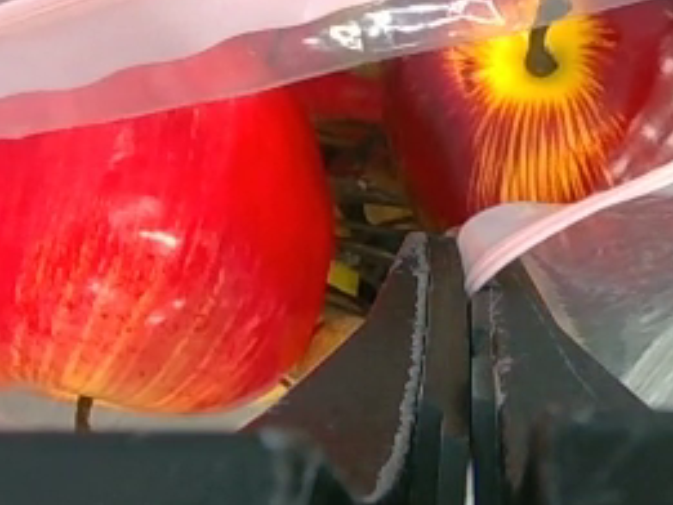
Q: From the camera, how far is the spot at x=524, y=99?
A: about 16.0 cm
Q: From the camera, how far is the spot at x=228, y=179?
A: about 17.4 cm
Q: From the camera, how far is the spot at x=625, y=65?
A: about 15.3 cm
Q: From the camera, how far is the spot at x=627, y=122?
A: about 15.3 cm
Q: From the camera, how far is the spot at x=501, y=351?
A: about 9.8 cm
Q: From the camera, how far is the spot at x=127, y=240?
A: about 17.0 cm
